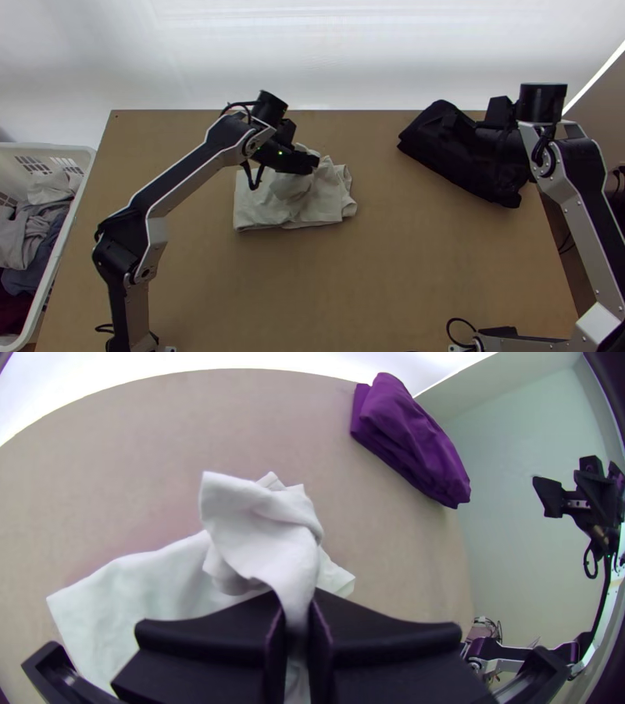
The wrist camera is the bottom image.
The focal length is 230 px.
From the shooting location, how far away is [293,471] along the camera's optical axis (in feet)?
0.909

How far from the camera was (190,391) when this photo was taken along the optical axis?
22.3 centimetres

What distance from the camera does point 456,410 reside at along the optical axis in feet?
3.487

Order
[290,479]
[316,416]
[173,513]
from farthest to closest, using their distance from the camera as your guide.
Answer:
[316,416] > [290,479] > [173,513]

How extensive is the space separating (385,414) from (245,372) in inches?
8.86

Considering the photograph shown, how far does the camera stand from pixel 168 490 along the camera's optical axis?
0.198 m

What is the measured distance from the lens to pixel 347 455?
1.094 feet

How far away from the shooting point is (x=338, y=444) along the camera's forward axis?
0.329 m

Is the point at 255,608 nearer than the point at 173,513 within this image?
Yes

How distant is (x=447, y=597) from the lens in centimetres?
43.5

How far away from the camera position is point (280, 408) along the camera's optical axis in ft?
0.935

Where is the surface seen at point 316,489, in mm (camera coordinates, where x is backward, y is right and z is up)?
(-289, 25, 56)

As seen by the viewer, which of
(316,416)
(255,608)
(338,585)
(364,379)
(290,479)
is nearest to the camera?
(255,608)

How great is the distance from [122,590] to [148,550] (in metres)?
0.050

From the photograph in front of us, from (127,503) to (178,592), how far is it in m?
0.107

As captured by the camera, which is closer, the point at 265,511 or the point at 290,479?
the point at 265,511

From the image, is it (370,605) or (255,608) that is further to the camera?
(370,605)

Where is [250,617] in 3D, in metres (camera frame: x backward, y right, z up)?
(-0.061, -0.013, -0.025)

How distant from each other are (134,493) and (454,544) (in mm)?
673

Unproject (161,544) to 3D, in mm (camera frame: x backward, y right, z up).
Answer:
(-188, -130, -11)

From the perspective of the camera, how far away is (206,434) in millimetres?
227

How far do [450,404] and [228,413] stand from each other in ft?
4.805

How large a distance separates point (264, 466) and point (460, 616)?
2.068 feet
